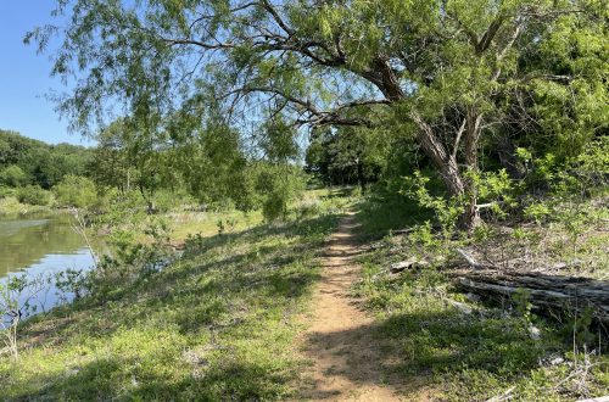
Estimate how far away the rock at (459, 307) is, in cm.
637.9
